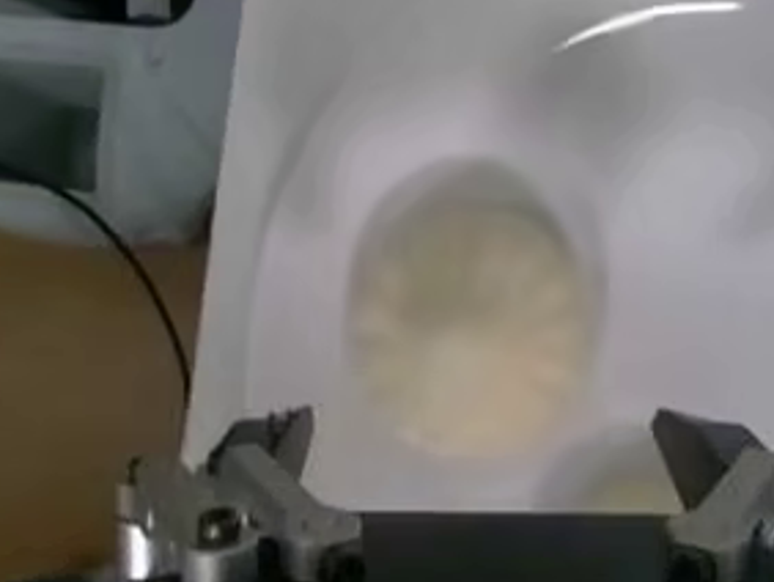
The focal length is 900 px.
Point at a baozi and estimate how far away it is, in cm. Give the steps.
Pixel: (476, 317)
Edges: (401, 212), (542, 438)
Span in the image = sqrt((542 - 401)**2 + (438 - 212)**2) = 266 px
Actual span ~ 9.1 cm
Distance = focal length * actual span / span in the image = 900 * 9.1 / 266 = 30.8 cm
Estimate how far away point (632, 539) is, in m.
0.159
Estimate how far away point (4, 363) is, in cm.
114.4
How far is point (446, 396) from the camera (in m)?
0.310
